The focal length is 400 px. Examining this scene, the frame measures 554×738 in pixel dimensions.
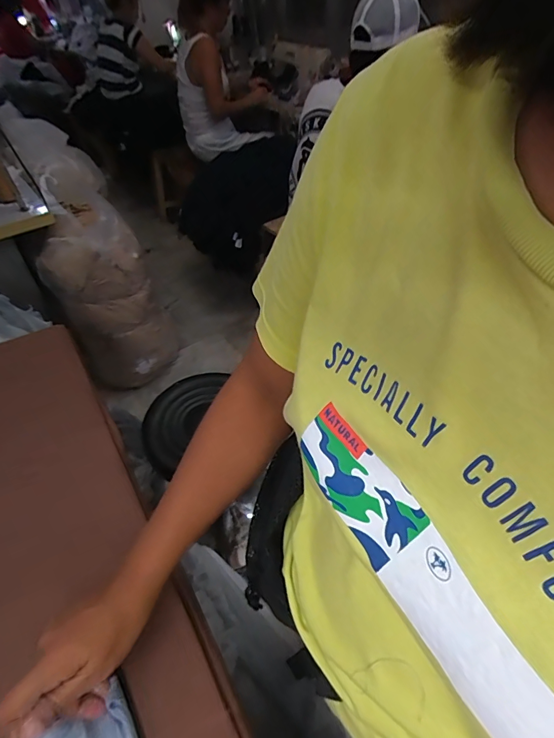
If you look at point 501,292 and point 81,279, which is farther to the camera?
point 81,279

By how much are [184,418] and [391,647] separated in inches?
33.31

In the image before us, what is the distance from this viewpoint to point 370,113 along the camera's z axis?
19.8cm

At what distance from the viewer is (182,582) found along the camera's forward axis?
0.400 m

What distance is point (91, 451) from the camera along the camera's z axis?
0.550 metres

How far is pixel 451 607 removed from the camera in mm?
156

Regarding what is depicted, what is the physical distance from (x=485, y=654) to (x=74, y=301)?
1.464 m

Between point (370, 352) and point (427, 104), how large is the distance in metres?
0.114

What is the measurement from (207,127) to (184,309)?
894 millimetres

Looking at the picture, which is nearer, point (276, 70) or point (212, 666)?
point (212, 666)

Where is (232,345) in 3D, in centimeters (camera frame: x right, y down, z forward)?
(-21.6, -11.3, 194.1)

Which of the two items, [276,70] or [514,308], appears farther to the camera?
[276,70]

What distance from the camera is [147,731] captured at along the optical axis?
33.1cm

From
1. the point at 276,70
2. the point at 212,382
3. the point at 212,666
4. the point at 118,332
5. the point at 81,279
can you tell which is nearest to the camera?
the point at 212,666

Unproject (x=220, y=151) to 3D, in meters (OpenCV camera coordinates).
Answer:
(-0.287, -1.096, 2.035)

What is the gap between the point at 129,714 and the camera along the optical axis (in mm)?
333

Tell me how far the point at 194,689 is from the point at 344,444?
0.297 metres

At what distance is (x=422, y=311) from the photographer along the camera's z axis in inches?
6.74

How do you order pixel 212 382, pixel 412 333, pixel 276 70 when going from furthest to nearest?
pixel 276 70 > pixel 212 382 > pixel 412 333

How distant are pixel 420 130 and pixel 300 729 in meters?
0.628

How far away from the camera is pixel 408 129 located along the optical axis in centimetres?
18.5

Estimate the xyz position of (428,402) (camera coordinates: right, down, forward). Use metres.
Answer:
(0.064, 0.014, 0.171)

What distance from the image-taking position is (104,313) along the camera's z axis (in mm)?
1415
